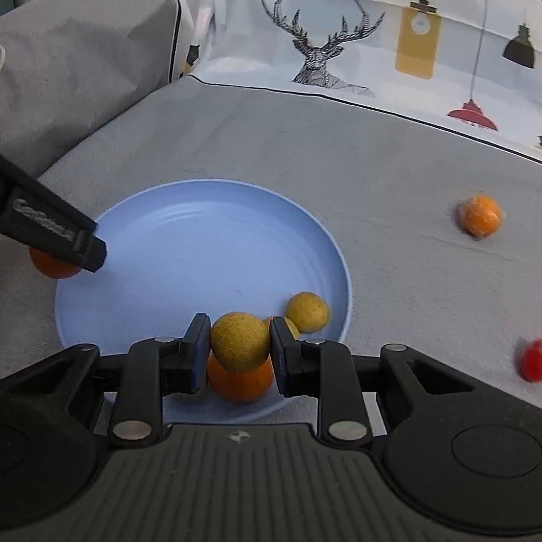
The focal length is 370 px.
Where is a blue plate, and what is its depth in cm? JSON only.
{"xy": [213, 247], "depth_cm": 27.6}
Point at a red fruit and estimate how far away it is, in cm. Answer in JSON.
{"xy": [539, 362], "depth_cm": 18.4}
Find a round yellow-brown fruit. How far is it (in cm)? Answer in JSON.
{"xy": [238, 335], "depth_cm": 12.8}
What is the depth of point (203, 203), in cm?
30.0
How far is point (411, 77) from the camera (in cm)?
47.7
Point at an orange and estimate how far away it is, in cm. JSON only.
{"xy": [235, 386], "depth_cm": 18.7}
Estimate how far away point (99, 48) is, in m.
0.334
